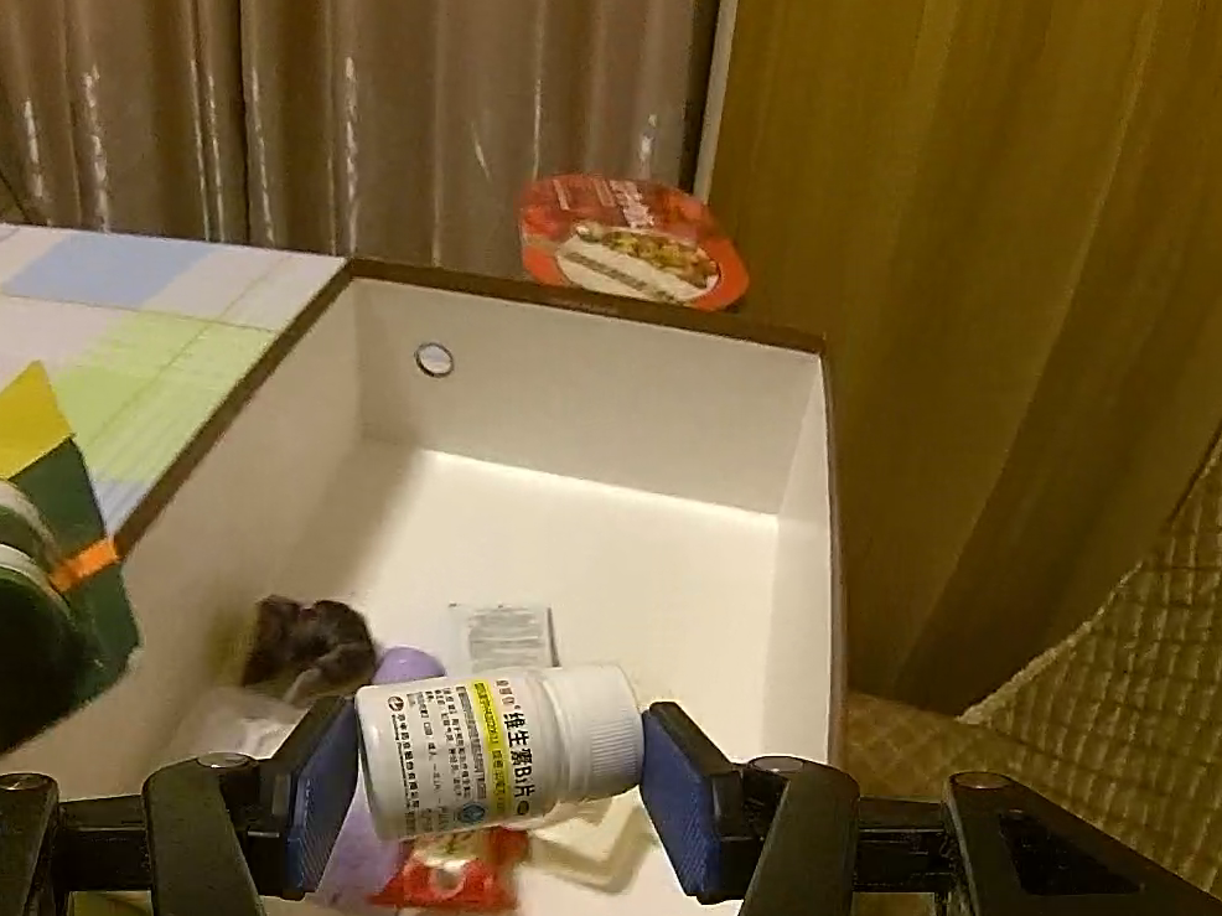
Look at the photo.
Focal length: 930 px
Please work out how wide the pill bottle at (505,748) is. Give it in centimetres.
2.3 centimetres
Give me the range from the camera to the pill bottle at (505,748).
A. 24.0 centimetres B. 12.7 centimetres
B
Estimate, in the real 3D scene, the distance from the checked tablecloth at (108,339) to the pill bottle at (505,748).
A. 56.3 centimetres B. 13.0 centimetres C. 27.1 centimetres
A
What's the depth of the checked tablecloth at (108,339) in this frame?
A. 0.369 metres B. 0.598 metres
B
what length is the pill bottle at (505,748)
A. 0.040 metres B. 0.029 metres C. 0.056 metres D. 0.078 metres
A
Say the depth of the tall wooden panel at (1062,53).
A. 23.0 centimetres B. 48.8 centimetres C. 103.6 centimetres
B
